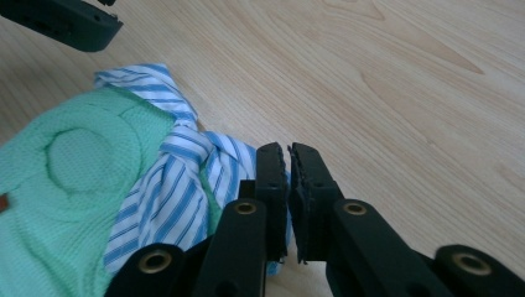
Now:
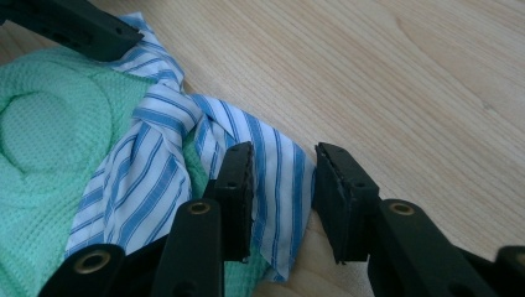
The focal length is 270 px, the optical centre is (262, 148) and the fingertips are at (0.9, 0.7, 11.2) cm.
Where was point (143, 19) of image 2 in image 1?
[166, 67]
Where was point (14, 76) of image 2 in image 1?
[60, 115]
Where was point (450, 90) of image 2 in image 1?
[402, 129]
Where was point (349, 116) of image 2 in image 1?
[325, 149]
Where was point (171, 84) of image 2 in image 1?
[191, 125]
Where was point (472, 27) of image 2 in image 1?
[417, 81]
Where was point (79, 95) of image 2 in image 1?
[114, 132]
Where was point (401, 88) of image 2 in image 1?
[365, 127]
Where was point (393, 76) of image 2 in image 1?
[359, 118]
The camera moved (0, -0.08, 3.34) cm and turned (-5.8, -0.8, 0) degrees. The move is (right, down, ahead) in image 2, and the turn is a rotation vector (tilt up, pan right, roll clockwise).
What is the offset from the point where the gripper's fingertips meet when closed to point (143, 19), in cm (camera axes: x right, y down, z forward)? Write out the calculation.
In image 1: (166, 67)
Lens distortion: small
Corrected for the turn = (166, 67) rotated by (5.8, 0.8, 0) degrees = (167, 37)
Disparity in x = 167 - 143 = 24 px
Pixels from centre = 167 - 262 = -95 px
Depth = (focal length * move right - pixels from centre * move ahead) / disparity = (270 * 0 - (-95) * 3.34) / 24 = (0 - (-317.3)) / 24 = 317.3 / 24 = 13.2 cm
Right of the camera = (x - centre x) * depth / focal length = (143 - 262) * 13.2 / 270 = -5.8 cm
Down from the camera = (y - centre y) * depth / focal length = (19 - 148) * 13.2 / 270 = -6.3 cm
Offset = (right, down, depth) - fingertips = (-5.8, -6.3, 13.2) - (0.9, 0.7, 11.2) = (-6.7, -7.0, 2.0) cm
Would closing now pinch that exact spot? no
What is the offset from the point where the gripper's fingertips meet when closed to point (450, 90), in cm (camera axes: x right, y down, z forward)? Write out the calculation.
In image 1: (402, 129)
Lens distortion: small
Corrected for the turn = (402, 129) rotated by (5.8, 0.8, 0) degrees = (409, 101)
Disparity in x = 409 - 450 = -41 px
Pixels from centre = 409 - 262 = 147 px
Depth = (focal length * move right - pixels from centre * move ahead) / disparity = (270 * 0 - 147 * 3.34) / (-41) = (0 - 490.98) / (-41) = -490.98 / (-41) = 12.0 cm
Right of the camera = (x - centre x) * depth / focal length = (450 - 262) * 12.0 / 270 = 8.4 cm
Down from the camera = (y - centre y) * depth / focal length = (90 - 148) * 12.0 / 270 = -2.6 cm
Offset = (right, down, depth) - fingertips = (8.4, -2.6, 12.0) - (0.9, 0.7, 11.2) = (7.5, -3.3, 0.8) cm
Would closing now pinch that exact spot? no
